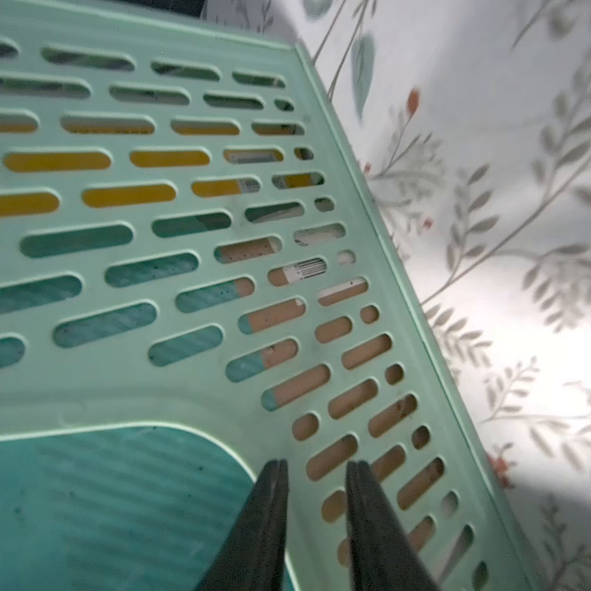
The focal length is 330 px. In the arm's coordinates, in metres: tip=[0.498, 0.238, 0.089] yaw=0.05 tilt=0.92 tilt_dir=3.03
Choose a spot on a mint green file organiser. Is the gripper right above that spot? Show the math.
Mint green file organiser: at (65, 351)
Going straight down, the gripper lands at: (462, 383)
Gap right in the image ≈ -0.044 m
Gap up in the image ≈ 0.035 m
Image right, in the arm's axes = (cos(yaw), sin(yaw)) = (cos(0.05), sin(0.05)) = (0.999, 0.050)
Image up, in the arm's axes = (-sin(yaw), cos(yaw)) = (-0.050, 0.999)
Move = gap right · image right + gap up · image up = -0.044 · (0.999, 0.050) + 0.035 · (-0.050, 0.999) = (-0.046, 0.033) m
New position = tip + move = (0.498, 0.238) + (-0.046, 0.033) = (0.452, 0.271) m
Distance to move = √((-0.046)² + 0.033²) = 0.057 m
Lined up (within 0.02 m)? 0.057 ≥ 0.02, so no
